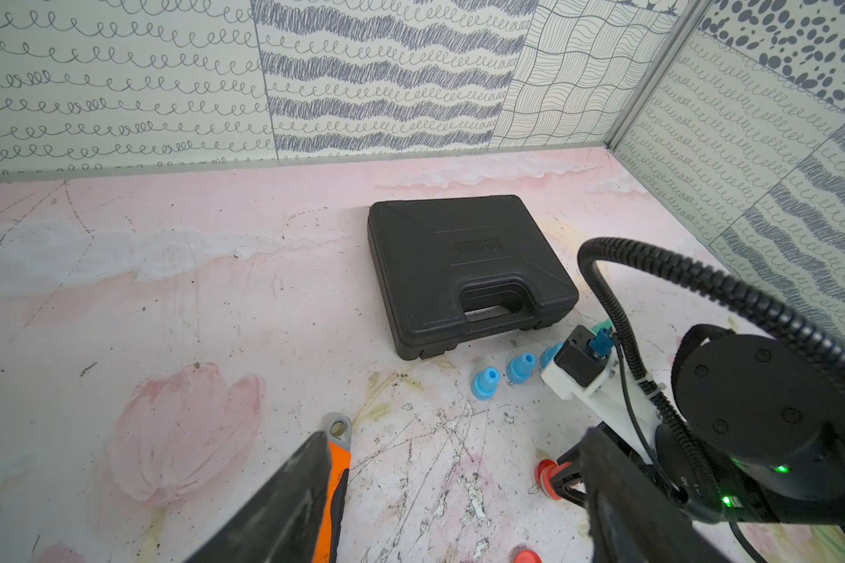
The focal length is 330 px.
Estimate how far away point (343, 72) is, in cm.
48.0
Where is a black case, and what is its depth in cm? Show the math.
Pixel: (464, 254)
Endpoints: (455, 198), (490, 334)
Size in pixels = sqrt((490 - 455)^2 + (334 - 198)^2) = 140 px
Actual size ≈ 18.1 cm
Distance = focal length * actual size / size in pixels = 330 * 18.1 / 140 = 42.7 cm
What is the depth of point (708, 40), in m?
0.677
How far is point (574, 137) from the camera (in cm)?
82.8
